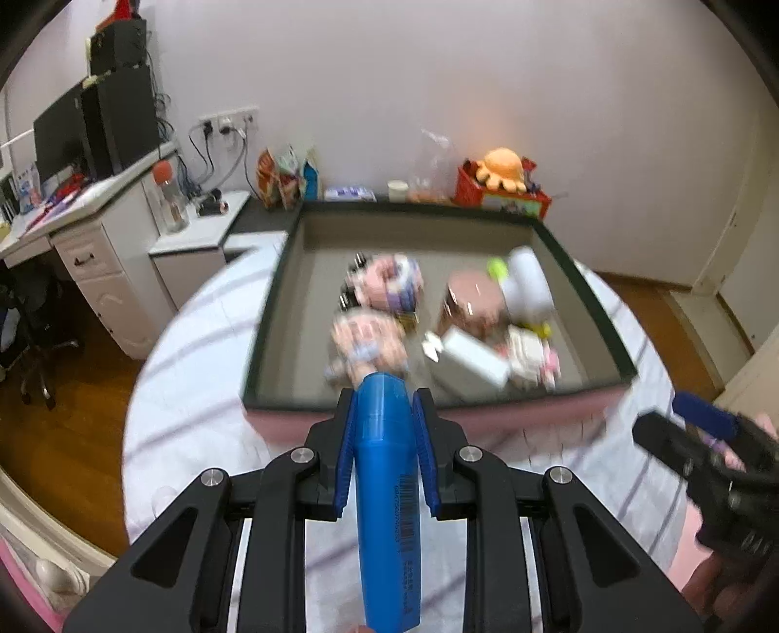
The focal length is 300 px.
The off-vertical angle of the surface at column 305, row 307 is 88°.
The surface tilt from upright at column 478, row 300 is 86°.
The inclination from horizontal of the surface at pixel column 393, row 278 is 14°.
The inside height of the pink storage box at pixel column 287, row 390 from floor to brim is 52 mm.
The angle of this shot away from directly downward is 43°.
